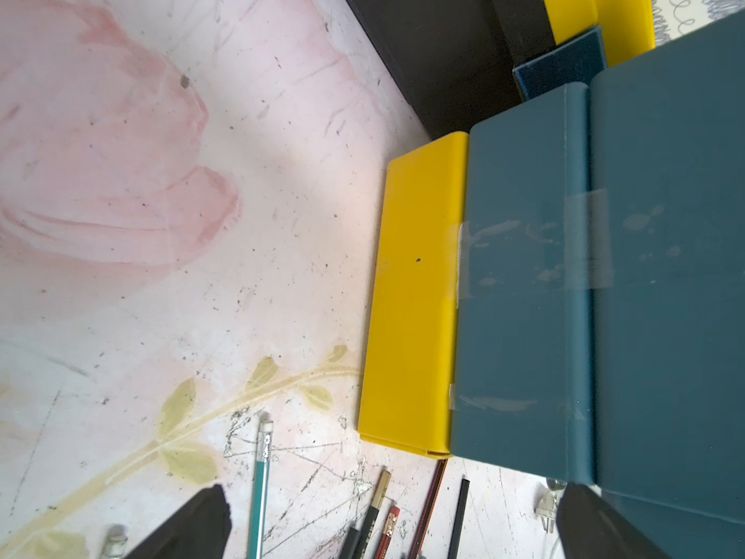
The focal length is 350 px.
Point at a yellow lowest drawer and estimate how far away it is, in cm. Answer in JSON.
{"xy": [413, 321], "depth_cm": 23.3}
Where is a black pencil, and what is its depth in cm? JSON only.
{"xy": [465, 483], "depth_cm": 36.5}
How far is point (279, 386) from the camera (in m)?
0.21
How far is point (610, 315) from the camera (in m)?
0.16
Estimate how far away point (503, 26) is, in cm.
24.1
